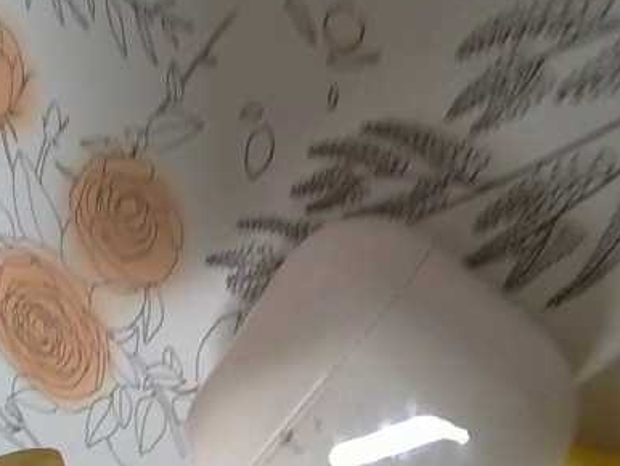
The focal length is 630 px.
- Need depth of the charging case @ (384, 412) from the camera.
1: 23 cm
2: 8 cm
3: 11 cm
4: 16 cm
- 2
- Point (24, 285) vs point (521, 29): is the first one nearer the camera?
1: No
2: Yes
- 1
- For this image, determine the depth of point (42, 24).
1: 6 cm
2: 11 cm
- 2
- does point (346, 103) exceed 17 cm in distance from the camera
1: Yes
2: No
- 2
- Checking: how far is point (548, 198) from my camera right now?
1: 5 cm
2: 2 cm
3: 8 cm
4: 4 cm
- 3
